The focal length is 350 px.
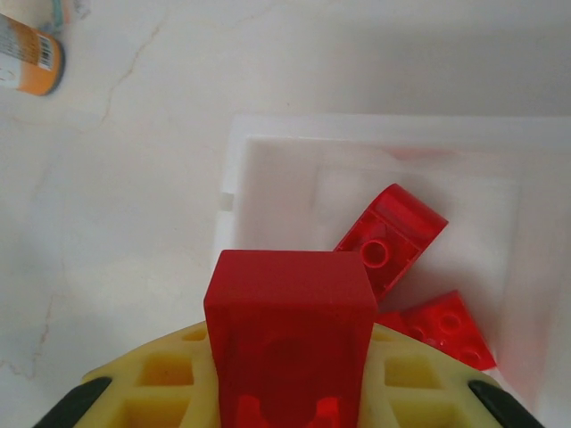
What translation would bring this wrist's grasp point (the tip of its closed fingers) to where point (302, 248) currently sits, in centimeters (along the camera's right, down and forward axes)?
(1.0, -1.4, 11.1)

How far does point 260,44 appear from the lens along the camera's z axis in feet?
0.724

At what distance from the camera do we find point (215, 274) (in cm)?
6.8

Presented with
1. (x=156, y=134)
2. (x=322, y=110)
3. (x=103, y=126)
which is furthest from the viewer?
(x=103, y=126)

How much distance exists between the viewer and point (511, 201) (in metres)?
0.160

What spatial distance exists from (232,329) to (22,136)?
37.3cm

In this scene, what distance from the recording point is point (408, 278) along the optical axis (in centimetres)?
17.9

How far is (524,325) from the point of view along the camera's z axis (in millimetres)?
157

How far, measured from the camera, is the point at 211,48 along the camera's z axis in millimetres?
237

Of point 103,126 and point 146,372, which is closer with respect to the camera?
point 146,372

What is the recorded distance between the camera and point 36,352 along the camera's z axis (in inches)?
12.48

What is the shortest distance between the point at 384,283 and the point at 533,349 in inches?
2.77

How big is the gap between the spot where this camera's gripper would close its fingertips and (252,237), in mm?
59

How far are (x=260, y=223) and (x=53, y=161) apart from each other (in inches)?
10.19

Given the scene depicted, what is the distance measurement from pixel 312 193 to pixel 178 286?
0.390ft

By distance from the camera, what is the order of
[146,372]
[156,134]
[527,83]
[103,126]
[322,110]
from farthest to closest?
[103,126] → [156,134] → [322,110] → [527,83] → [146,372]

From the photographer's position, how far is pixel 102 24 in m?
0.286

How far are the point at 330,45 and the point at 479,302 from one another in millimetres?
158

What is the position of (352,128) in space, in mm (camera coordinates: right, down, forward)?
(23, -28, 116)

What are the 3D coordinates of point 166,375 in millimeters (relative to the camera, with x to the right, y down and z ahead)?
(-22, 31, 66)

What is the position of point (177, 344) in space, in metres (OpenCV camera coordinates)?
(-0.023, 0.028, 0.076)

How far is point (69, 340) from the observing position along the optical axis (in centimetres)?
29.8

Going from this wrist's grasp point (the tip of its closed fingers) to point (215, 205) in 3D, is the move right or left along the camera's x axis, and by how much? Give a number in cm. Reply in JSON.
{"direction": "left", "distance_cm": 4.7}

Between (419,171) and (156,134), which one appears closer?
(419,171)

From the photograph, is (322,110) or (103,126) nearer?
(322,110)

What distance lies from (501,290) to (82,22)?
0.365 m

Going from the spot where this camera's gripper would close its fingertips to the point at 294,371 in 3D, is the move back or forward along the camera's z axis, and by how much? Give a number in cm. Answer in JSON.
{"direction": "back", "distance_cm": 2.9}
